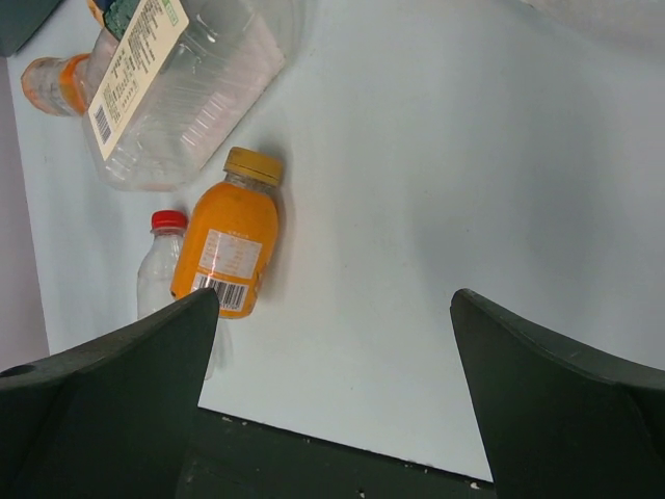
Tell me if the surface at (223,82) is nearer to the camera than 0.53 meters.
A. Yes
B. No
A. Yes

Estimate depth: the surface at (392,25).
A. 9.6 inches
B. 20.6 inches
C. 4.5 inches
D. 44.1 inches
A. 9.6 inches

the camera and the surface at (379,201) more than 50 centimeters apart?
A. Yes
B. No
B. No

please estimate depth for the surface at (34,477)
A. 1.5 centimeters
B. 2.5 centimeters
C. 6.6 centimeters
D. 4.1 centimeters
C. 6.6 centimeters

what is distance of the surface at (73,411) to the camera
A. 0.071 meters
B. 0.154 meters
A. 0.071 meters

